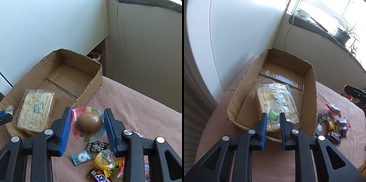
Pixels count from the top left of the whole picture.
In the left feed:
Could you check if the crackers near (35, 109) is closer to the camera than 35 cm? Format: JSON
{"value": true}

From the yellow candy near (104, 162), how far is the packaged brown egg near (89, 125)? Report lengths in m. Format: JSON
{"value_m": 0.128}

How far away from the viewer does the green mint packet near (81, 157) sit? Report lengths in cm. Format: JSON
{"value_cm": 20.3}

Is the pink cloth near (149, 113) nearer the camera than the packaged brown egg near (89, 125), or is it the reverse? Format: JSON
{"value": "packaged brown egg"}

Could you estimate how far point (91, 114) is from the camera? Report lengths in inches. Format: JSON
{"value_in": 4.5}

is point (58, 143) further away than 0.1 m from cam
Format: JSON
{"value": false}

